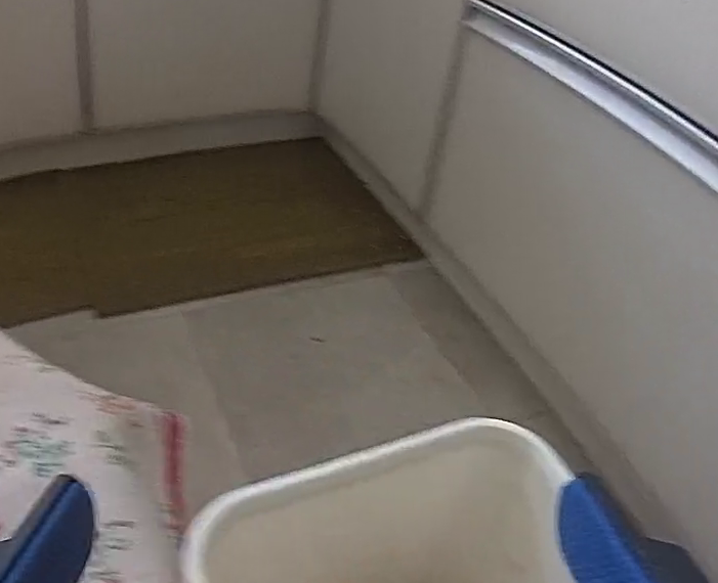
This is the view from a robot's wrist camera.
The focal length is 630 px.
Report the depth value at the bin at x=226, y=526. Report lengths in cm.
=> The bin at x=226, y=526 sits about 30.4 cm away.
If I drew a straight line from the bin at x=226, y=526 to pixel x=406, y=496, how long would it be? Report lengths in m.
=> roughly 0.120 m
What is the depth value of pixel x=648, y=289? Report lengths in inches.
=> Roughly 20.9 in from the viewpoint.
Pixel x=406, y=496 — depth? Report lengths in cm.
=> Close to 37.4 cm.
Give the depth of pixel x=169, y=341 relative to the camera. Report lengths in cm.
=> About 75.0 cm.
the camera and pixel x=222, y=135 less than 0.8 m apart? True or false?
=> false
